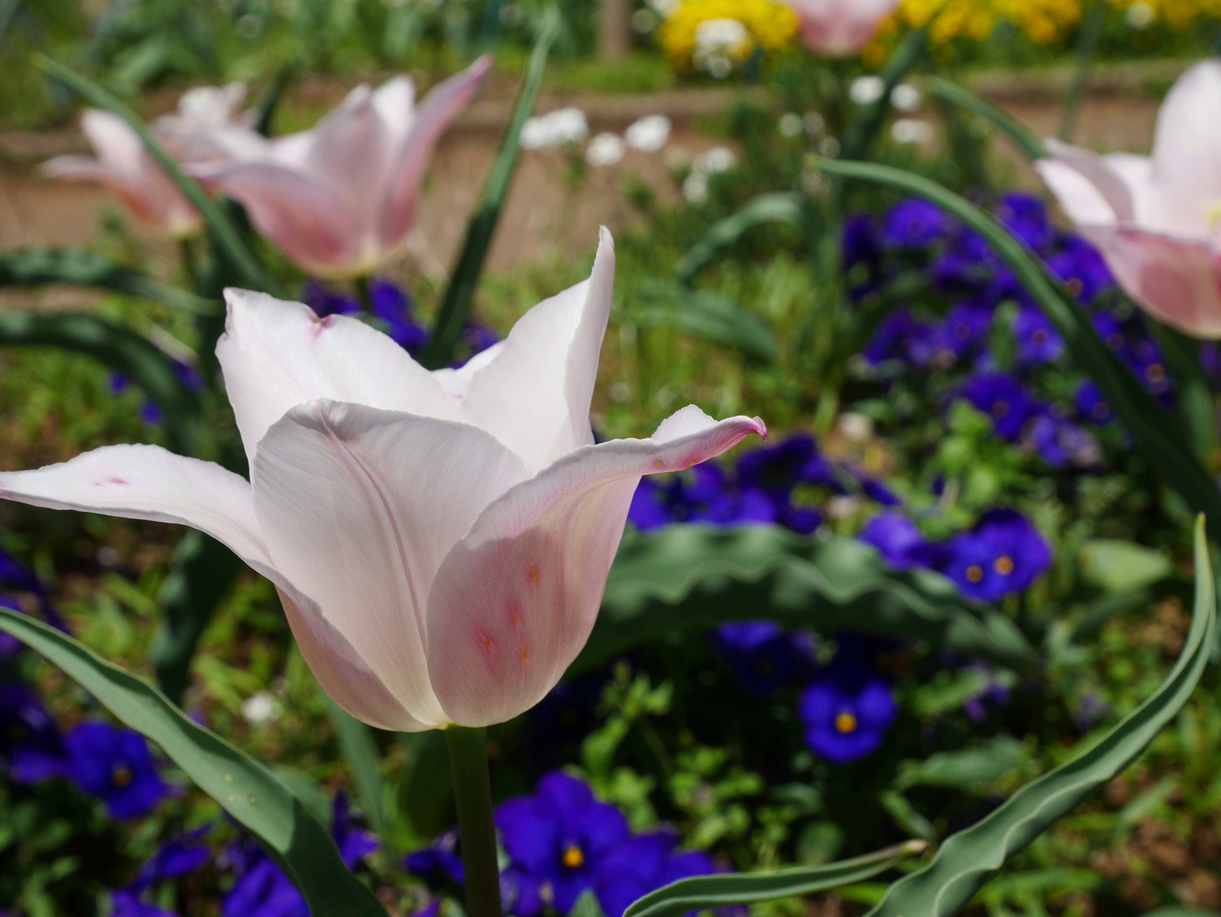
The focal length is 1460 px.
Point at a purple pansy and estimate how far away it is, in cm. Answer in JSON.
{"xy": [763, 655], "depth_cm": 49.1}
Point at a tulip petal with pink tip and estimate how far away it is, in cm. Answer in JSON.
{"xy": [547, 568], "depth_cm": 29.4}
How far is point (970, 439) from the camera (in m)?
0.611
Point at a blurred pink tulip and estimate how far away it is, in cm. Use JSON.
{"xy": [347, 176], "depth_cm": 50.8}
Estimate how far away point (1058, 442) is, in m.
0.640
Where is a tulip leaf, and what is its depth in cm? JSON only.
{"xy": [783, 595], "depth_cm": 41.8}
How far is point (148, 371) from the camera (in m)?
0.562
